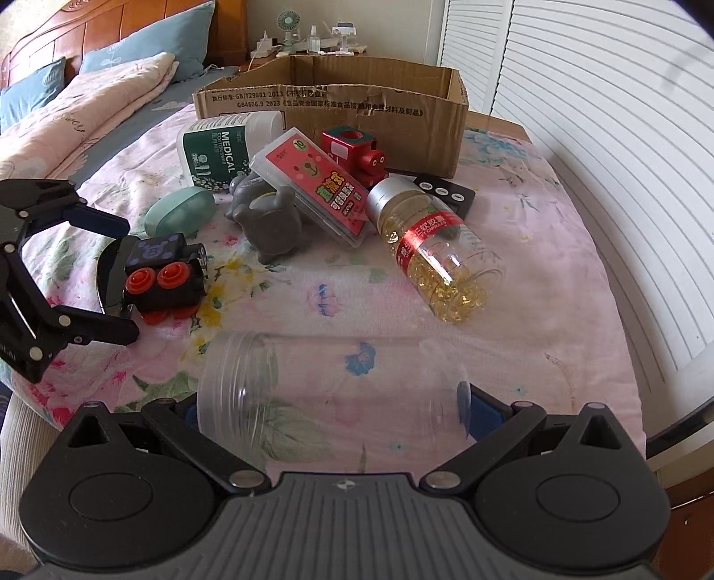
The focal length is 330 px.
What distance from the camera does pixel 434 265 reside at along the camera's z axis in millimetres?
162

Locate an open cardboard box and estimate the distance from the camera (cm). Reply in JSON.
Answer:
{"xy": [330, 98], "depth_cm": 23.7}

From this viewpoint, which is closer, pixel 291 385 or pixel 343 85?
pixel 291 385

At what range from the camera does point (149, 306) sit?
168 millimetres

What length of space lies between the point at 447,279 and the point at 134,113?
105.5 cm

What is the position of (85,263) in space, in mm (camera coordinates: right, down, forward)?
(-214, -35, 211)

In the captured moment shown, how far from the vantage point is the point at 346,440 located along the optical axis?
13.7cm

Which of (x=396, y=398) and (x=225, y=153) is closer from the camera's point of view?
(x=396, y=398)

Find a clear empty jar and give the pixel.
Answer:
(330, 392)

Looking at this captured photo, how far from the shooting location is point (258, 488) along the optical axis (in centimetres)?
5.2

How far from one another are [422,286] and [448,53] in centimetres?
141.0

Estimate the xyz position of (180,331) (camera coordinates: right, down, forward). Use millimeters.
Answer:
(-93, 15, 173)

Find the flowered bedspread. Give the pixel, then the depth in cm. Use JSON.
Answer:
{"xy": [535, 277], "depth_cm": 20.2}

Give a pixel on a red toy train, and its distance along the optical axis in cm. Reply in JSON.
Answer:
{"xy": [357, 150], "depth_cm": 22.1}

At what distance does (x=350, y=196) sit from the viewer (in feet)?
0.72

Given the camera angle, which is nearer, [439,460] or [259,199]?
[439,460]

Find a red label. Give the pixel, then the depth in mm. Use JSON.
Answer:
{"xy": [313, 183], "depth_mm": 203}

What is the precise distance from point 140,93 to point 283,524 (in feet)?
3.89

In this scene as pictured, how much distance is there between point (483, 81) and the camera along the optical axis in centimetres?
74.8

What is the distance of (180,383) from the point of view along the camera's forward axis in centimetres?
15.2

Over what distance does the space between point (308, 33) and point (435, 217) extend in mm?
1502

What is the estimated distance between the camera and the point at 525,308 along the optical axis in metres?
0.18
